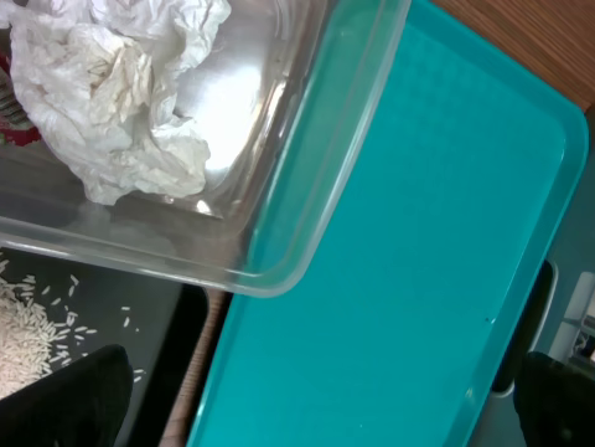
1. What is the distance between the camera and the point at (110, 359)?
3.5 in or so.
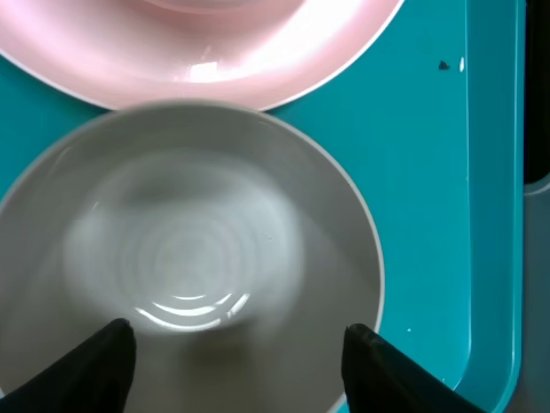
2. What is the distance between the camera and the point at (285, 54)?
5.6 in or so.
